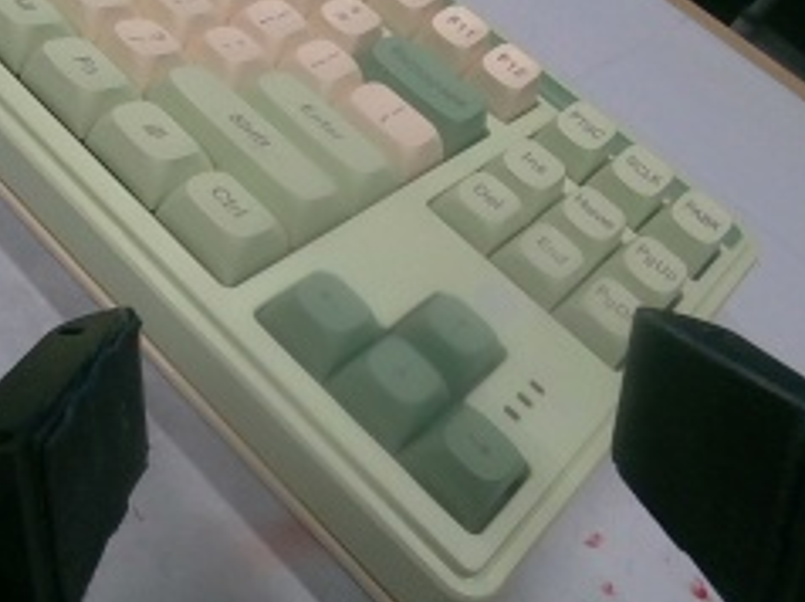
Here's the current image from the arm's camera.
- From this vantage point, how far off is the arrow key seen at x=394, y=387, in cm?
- about 13.2 centimeters
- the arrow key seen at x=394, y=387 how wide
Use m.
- about 0.016 meters
